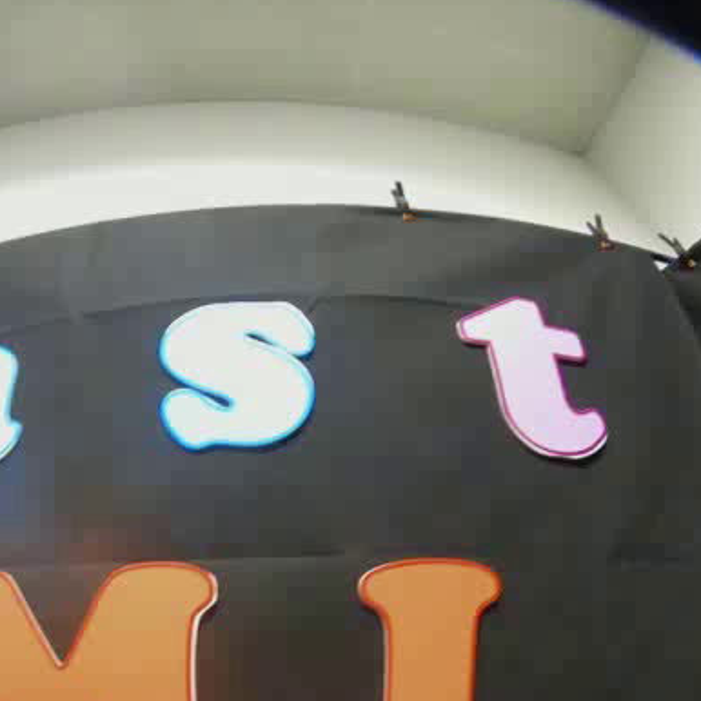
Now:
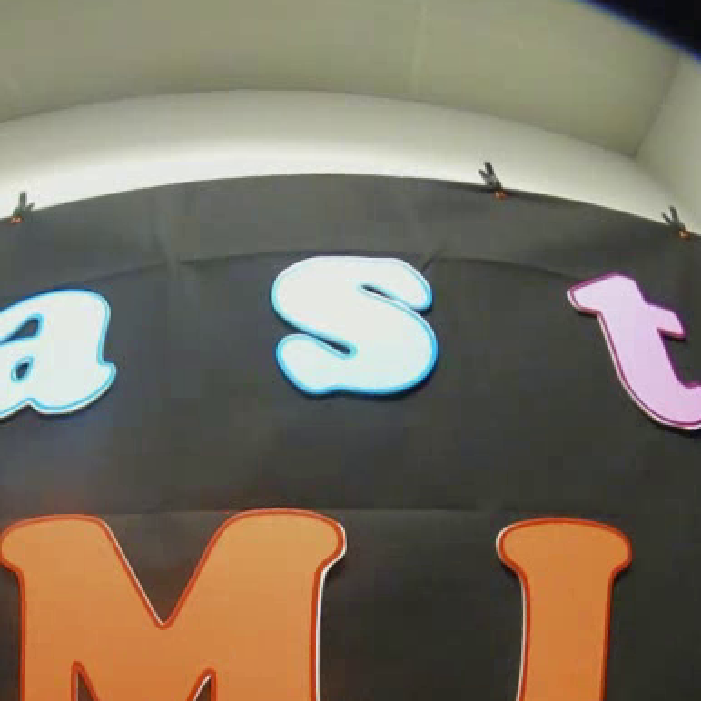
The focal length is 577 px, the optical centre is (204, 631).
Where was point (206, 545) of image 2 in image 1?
[95, 596]
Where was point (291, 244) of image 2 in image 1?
[186, 291]
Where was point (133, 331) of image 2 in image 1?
[38, 387]
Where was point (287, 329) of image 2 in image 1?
[173, 384]
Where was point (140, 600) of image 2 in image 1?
[41, 644]
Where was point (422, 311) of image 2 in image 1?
[302, 357]
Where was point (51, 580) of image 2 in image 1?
out of view
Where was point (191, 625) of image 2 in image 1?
[84, 666]
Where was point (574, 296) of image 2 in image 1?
[465, 327]
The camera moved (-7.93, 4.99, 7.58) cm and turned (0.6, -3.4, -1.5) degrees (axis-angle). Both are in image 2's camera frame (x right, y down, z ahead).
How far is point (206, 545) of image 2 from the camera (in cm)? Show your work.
Same point in image 1: (95, 596)
Lens distortion: too large to triangulate
Depth by eye ≈ 52.6 cm
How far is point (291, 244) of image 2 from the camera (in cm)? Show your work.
Same point in image 1: (186, 291)
Lens distortion: too large to triangulate
Depth by eye ≈ 56.7 cm
